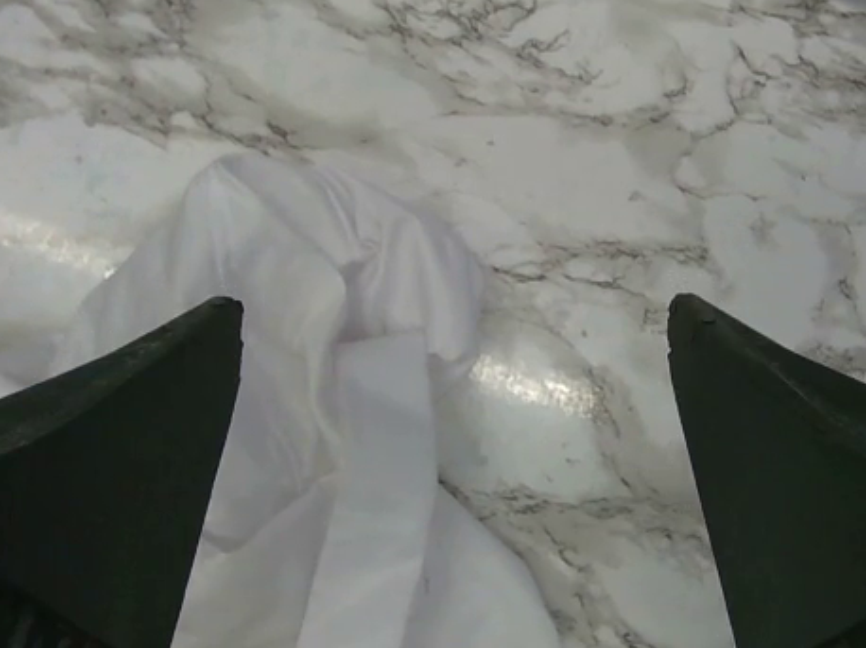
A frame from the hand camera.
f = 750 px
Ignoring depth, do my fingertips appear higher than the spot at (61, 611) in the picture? Yes.
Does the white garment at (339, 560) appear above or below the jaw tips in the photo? Below.
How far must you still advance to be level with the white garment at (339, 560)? 1.0 cm.
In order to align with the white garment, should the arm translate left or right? Left.
